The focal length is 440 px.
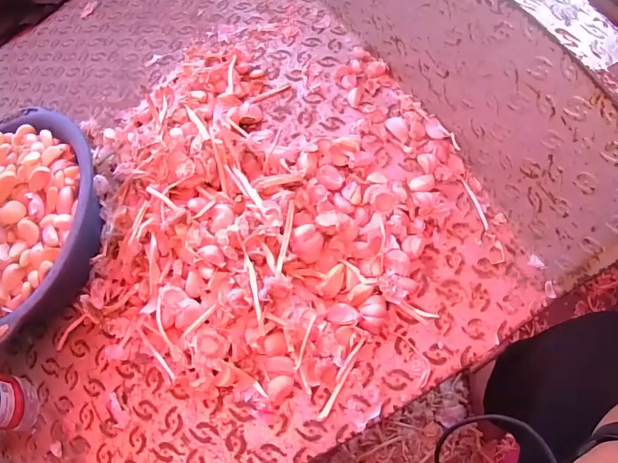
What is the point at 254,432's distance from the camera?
15.36 inches

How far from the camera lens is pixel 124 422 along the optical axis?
0.40 m

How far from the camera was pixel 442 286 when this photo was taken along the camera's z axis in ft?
1.43

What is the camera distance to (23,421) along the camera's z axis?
0.39m

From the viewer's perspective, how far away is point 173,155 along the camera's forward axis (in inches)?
17.83

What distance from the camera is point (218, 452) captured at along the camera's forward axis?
15.10 inches

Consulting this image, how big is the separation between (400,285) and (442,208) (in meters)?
0.10

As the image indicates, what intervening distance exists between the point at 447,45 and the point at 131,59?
478 mm

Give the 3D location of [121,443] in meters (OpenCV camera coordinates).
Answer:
(-0.207, 0.222, 0.394)

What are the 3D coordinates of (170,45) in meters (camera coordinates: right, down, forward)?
(-0.222, -0.294, 0.615)

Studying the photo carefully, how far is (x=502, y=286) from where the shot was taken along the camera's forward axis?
1.406 feet

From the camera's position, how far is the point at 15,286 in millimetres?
374

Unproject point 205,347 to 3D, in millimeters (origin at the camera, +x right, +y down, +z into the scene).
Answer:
(-102, 110, 403)

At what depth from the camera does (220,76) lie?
1.799 ft

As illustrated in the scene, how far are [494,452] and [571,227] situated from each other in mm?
483

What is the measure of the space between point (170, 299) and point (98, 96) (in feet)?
1.22
